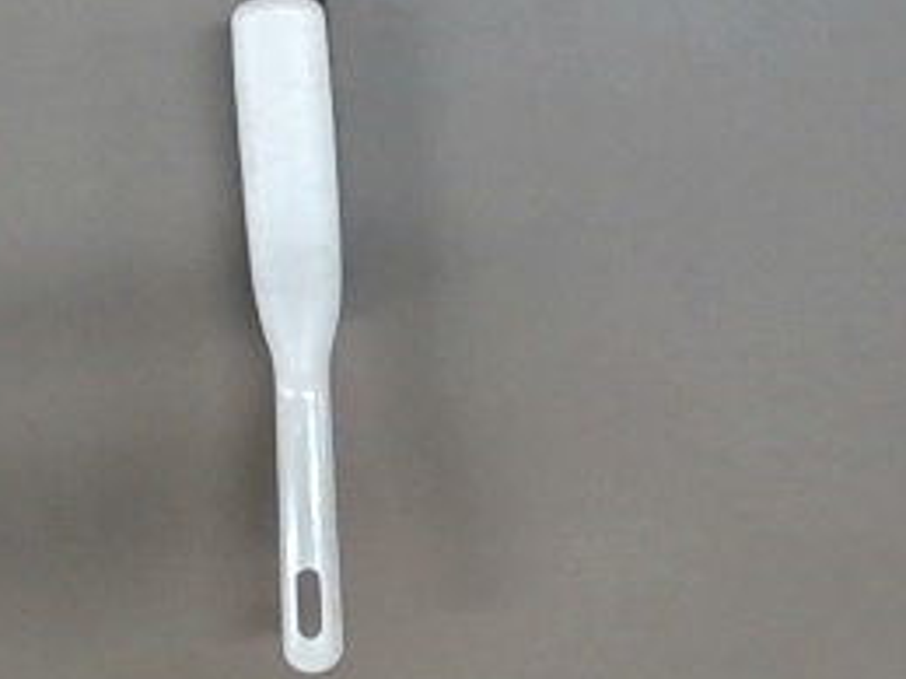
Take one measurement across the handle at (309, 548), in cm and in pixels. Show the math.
Actual size ≈ 12.3 cm
Edge pixels: (306, 389), (312, 669)
Size in pixels = √((312 - 306)² + (669 - 389)²) = 280 px
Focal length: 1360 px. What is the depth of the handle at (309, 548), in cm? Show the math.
Distance from the camera = focal length · actual size / size in pixels = 1360 · 12.3 / 280 = 59.7 cm
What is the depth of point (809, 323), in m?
0.610
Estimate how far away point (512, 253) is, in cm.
61.1
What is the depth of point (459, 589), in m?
0.638
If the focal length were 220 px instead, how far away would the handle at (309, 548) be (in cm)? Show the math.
Distance from the camera = focal length · actual size / size in pixels = 220 · 12.3 / 280 = 9.7 cm
